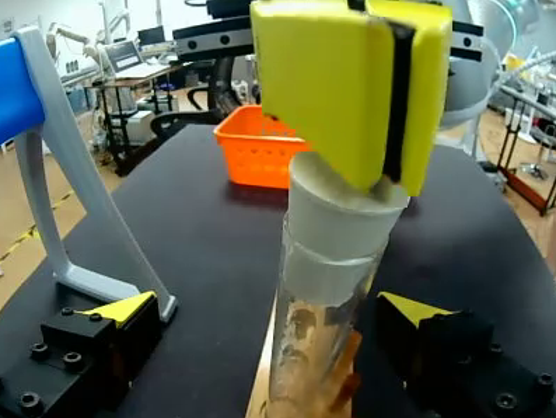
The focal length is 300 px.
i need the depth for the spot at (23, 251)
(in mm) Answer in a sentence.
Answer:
The z-distance from the camera to the spot at (23, 251) is 1314 mm.
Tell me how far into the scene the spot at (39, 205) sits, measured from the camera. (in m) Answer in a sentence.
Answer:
From the lens, the spot at (39, 205) is about 0.216 m away.
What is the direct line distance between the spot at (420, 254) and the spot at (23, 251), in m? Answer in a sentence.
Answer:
The real-world distance between the spot at (420, 254) and the spot at (23, 251) is approximately 1.999 m.
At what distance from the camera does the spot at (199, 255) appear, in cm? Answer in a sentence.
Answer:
The camera sees the spot at (199, 255) at a depth of 33.7 cm.
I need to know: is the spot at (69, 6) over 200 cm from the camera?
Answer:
yep
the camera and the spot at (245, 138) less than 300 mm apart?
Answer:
nope
